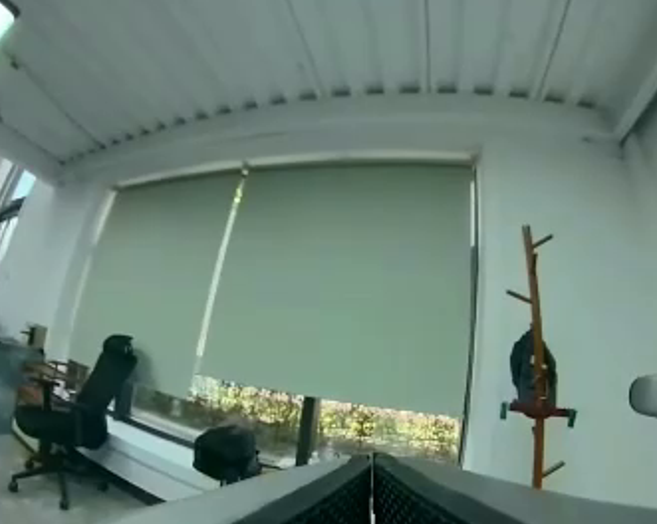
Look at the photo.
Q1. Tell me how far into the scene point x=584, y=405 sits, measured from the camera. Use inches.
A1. Depth: 40 in.

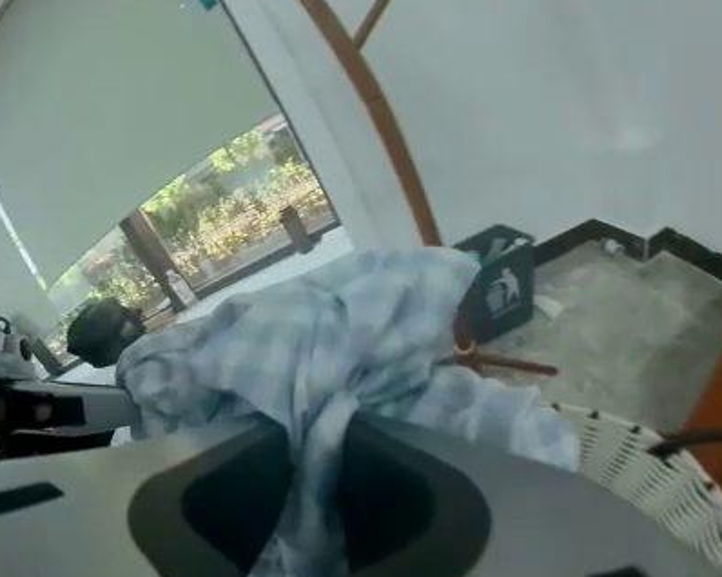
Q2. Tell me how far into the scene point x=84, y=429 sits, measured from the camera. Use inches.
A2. Depth: 4 in.

